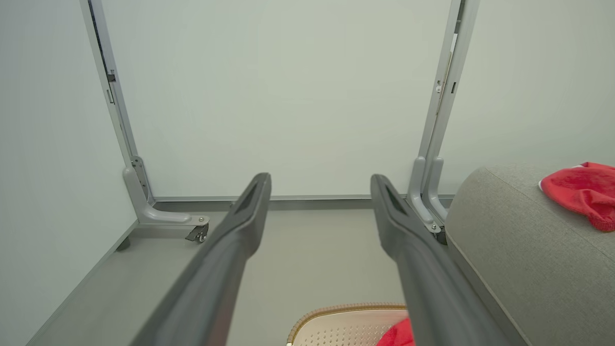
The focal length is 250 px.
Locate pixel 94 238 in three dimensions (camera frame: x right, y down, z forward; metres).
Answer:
(-0.519, 0.161, 0.604)

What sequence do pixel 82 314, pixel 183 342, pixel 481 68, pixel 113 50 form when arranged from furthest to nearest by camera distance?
pixel 481 68
pixel 113 50
pixel 82 314
pixel 183 342

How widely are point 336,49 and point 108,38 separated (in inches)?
24.53

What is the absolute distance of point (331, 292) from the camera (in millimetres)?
662

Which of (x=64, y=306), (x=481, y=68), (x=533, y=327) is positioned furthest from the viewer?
(x=481, y=68)

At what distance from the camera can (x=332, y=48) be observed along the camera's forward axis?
708mm

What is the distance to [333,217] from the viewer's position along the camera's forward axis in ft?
3.076

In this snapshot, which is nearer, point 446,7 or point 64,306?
point 64,306

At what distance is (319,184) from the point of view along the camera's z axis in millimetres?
906

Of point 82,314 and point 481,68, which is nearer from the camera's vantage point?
point 82,314

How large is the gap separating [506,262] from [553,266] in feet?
0.313

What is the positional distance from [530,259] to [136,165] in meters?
1.062

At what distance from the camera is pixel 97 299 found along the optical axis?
0.628 metres

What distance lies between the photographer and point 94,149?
0.595m

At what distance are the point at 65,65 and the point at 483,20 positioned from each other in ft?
3.481

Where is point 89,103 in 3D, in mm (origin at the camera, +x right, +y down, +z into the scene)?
(-509, -162, 571)

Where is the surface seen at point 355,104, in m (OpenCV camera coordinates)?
(0.154, -0.217, 0.785)

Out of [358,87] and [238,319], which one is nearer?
[238,319]

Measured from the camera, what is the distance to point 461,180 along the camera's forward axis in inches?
36.97

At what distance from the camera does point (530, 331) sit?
0.428 m

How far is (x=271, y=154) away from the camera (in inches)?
33.25

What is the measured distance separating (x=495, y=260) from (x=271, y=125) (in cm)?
67.9

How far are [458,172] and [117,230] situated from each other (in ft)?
3.686
